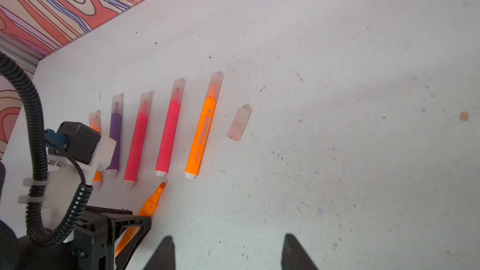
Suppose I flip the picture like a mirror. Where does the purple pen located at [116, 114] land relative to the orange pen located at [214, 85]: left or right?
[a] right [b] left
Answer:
[a]
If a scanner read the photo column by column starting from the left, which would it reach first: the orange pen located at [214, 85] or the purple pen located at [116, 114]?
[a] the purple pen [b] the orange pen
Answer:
[a]
